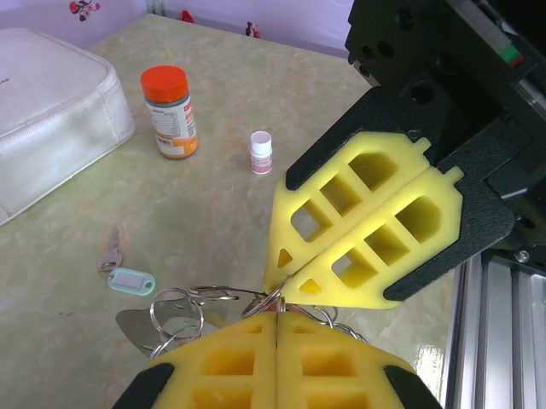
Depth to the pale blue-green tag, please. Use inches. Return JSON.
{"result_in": 13.1}
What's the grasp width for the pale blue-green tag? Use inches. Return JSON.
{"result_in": 0.9}
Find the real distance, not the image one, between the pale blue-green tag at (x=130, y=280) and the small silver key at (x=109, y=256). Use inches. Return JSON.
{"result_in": 1.7}
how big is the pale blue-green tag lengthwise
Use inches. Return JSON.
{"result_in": 1.9}
